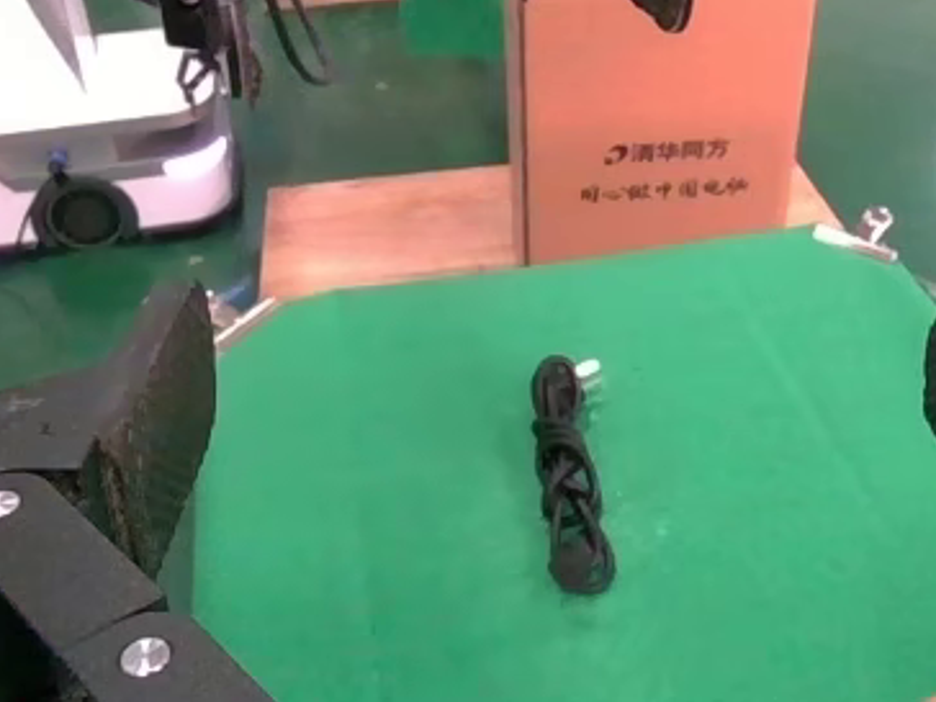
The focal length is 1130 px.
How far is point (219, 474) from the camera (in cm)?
78.4
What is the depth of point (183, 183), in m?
2.134
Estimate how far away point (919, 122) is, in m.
2.357
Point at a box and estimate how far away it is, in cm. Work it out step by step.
Pixel: (654, 117)
Edges: (511, 46), (809, 41)
Size in pixels = √((809 - 511)² + (46 - 41)²) = 298 px
Physical size ≈ 39.2 cm
Depth = focal length × physical size / size in pixels = 1130 × 39.2 / 298 = 148.6 cm
